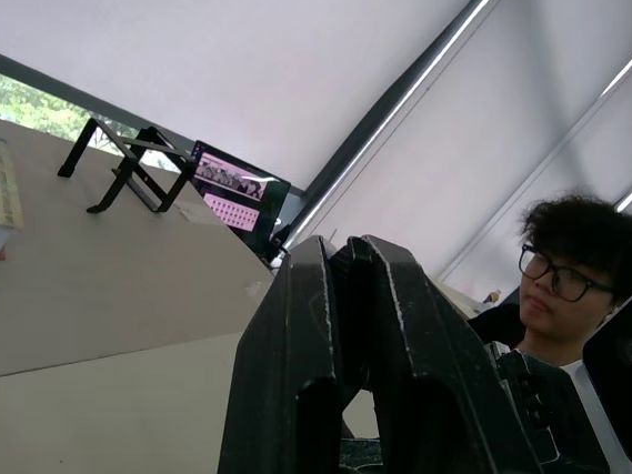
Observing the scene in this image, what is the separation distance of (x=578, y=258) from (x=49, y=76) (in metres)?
0.983

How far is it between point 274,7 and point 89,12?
0.428 metres

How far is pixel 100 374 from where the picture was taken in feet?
1.050

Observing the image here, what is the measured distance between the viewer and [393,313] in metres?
0.069

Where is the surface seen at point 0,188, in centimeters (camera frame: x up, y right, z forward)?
(4.2, -26.9, 36.2)

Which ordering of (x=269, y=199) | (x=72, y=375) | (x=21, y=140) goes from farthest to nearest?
(x=269, y=199) > (x=21, y=140) > (x=72, y=375)

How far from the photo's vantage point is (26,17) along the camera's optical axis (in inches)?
25.21

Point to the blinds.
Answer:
(231, 59)

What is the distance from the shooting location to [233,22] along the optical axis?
932mm

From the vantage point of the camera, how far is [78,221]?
0.464 metres

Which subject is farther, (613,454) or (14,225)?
(14,225)

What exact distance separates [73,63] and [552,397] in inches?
33.41

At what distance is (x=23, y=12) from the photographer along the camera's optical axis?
636 millimetres

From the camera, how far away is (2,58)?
2.124 feet

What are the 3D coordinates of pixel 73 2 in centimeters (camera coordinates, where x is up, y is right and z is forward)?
(37.8, -39.1, 67.9)

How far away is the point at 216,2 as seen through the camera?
871mm

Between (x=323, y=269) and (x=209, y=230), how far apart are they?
0.649 m

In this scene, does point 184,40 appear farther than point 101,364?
Yes
